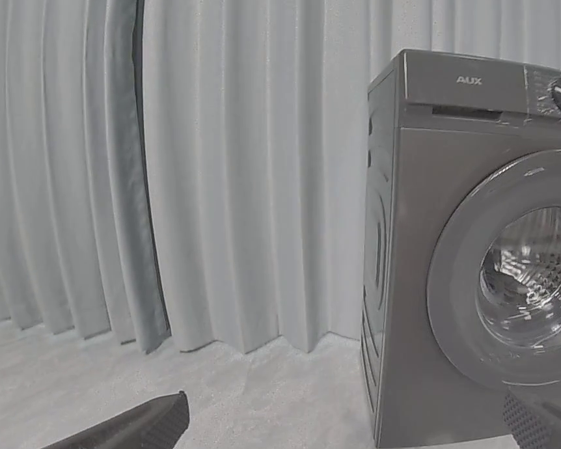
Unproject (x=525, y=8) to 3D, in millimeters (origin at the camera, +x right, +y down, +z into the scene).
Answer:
(737, -693, 768)

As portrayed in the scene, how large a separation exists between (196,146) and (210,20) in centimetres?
35.9

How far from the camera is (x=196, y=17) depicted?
88.8cm

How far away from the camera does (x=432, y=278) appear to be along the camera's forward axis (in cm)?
51.8

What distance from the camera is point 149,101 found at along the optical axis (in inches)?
35.20

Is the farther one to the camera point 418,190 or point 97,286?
point 97,286

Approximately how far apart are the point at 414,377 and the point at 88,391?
3.099 ft

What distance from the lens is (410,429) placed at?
2.098 ft

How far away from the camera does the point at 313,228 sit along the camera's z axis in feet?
3.333

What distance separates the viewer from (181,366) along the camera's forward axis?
106.1 centimetres

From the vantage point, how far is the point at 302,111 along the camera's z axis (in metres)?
0.892

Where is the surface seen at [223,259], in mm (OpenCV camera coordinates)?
(-176, 106, 1042)

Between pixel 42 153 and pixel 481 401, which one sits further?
pixel 42 153

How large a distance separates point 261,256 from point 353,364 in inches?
17.95

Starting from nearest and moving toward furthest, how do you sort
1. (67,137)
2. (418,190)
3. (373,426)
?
(418,190)
(373,426)
(67,137)

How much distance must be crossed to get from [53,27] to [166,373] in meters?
1.150

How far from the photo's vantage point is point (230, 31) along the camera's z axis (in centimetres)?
85.0
